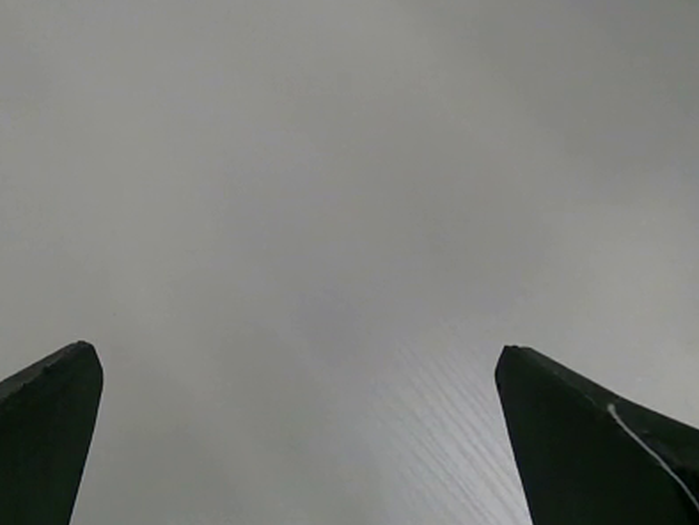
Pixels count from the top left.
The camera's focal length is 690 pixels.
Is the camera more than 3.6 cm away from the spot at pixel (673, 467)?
yes
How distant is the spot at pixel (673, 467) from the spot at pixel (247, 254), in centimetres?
29 cm
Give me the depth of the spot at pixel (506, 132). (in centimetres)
38 cm
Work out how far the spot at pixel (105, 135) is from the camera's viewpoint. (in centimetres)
38 cm
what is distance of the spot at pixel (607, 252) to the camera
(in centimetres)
36 cm
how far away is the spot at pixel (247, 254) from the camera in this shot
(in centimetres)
36 cm
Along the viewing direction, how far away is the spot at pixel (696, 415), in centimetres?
34 cm
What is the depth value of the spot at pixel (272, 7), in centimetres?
40 cm
